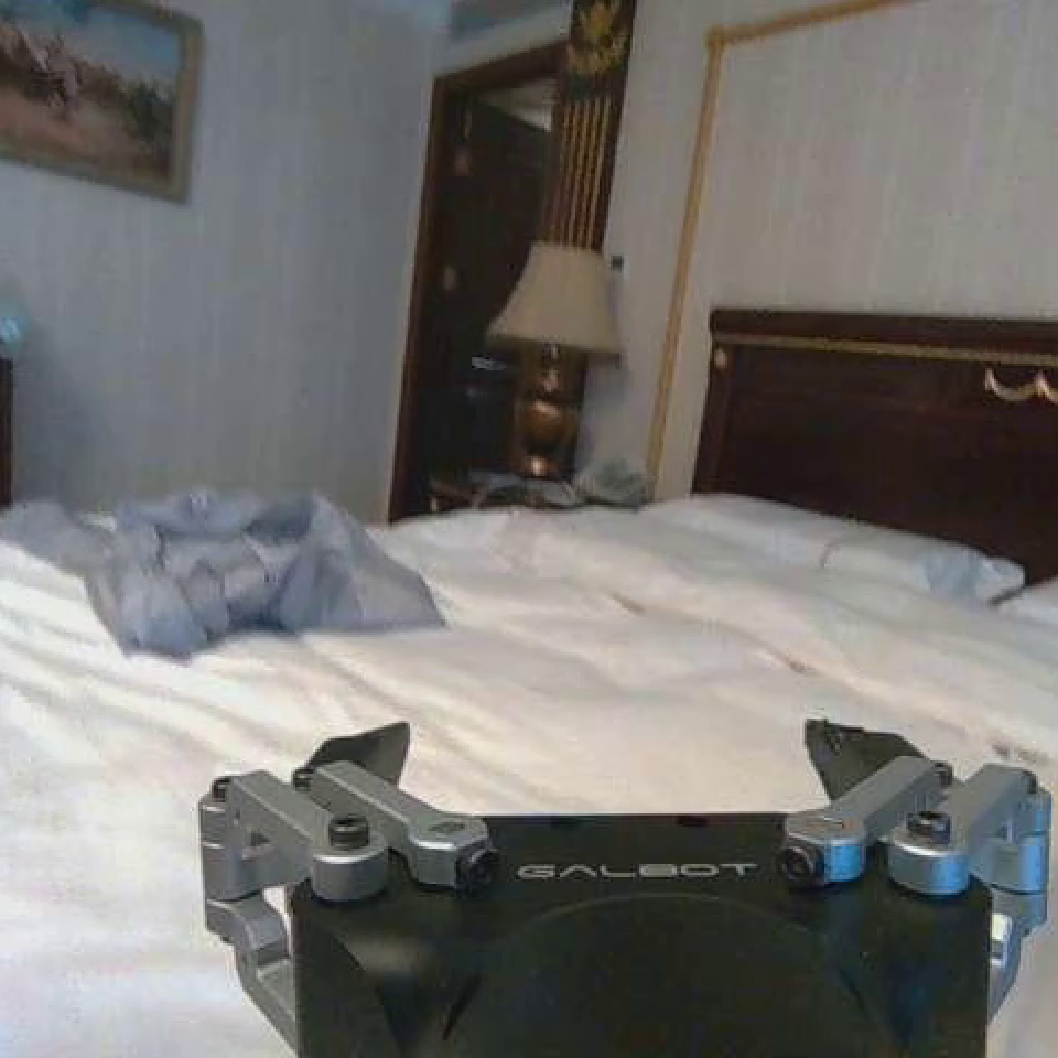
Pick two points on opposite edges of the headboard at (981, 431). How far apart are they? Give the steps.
Actual size ≈ 52.0 cm
Edges: (977, 548), (986, 319)
Apparent size = √((986 − 977)² + (548 − 319)²) = 229 px
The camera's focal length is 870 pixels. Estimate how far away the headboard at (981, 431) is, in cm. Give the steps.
Distance from the camera = focal length × actual size / apparent size = 870 × 52.0 / 229 = 197.6 cm
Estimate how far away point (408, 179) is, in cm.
370.5
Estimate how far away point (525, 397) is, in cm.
279.8
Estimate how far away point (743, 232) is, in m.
2.501
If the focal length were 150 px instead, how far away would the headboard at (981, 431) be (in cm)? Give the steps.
Distance from the camera = focal length × actual size / apparent size = 150 × 52.0 / 229 = 34.1 cm
